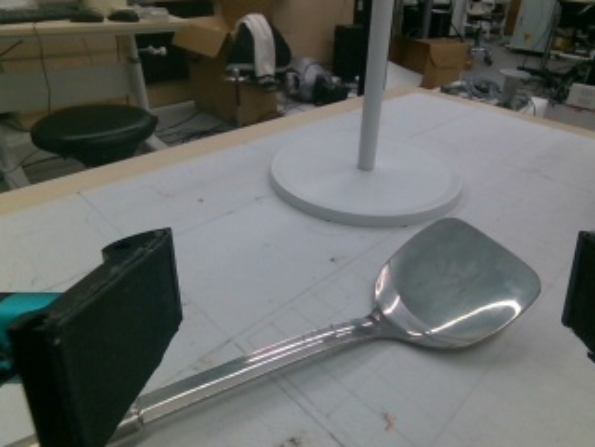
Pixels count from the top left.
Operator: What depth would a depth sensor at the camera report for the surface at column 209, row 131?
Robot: 2.274 meters
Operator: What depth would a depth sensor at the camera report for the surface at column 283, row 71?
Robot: 2.257 meters
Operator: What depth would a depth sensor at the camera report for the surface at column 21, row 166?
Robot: 1.807 meters
